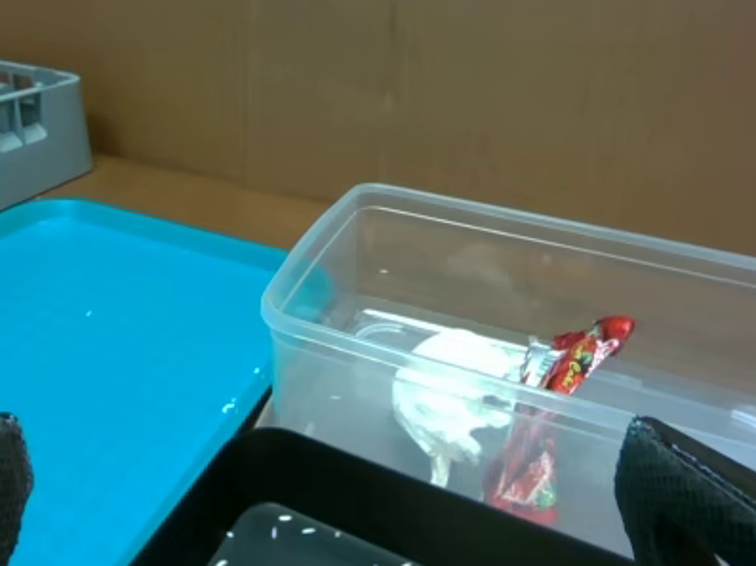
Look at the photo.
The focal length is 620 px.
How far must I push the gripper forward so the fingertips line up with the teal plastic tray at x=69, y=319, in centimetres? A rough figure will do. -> Around 29 centimeters.
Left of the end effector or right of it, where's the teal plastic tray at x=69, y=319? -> Left.
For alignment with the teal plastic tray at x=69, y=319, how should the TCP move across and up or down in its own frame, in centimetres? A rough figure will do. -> 18 centimeters left and 17 centimeters down.
